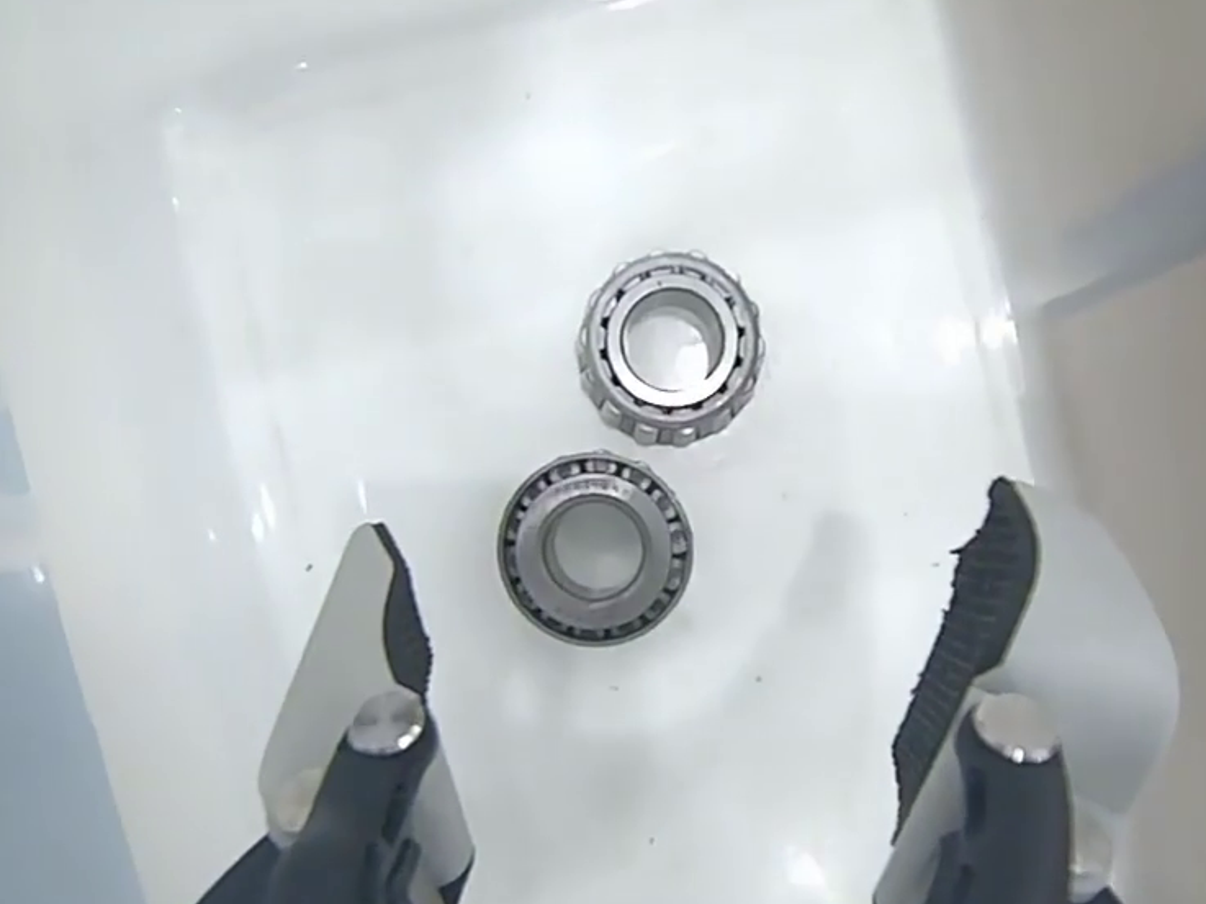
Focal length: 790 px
* **width across the smaller silver bearing seen at x=668, y=341:** 36 mm
* **sensor-to-smaller silver bearing seen at x=668, y=341 distance:** 156 mm
